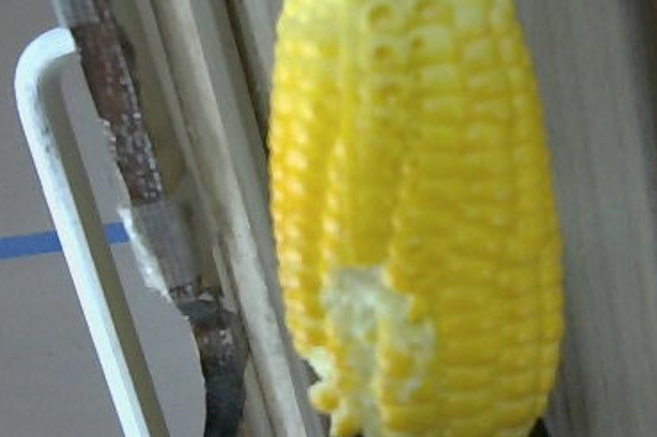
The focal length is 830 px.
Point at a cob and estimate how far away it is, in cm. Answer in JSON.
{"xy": [413, 236], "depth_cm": 11.7}
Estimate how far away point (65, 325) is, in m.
0.40
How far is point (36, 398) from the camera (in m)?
0.41
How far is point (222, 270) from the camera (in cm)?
19.8
